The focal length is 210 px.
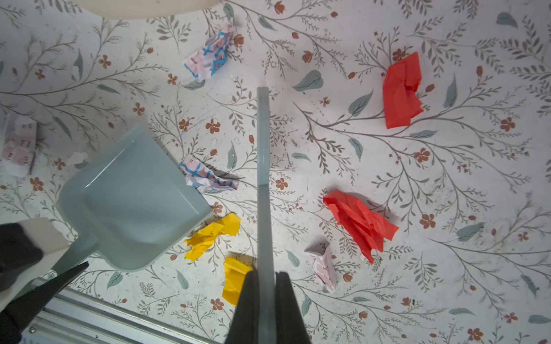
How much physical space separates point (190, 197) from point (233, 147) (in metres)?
0.085

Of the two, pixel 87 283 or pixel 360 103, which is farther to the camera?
pixel 87 283

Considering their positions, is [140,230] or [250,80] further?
[140,230]

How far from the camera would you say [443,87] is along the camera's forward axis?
0.229m

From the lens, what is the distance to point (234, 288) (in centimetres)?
27.1

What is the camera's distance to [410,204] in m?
0.254

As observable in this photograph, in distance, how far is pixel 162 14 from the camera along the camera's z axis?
8.50 inches

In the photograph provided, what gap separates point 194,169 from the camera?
25.6 cm

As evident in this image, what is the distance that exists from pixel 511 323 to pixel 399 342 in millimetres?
137

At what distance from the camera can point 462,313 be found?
0.912 feet

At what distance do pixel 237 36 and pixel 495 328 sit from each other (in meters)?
0.465

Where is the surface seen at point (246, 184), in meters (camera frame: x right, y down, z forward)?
(-0.036, 0.014, 0.257)

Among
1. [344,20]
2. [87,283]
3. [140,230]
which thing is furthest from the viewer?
[87,283]

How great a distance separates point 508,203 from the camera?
250 millimetres

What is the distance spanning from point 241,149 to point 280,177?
0.188 feet

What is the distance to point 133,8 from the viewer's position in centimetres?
19.7

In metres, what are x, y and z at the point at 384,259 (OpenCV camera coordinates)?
(0.137, 0.103, 0.269)
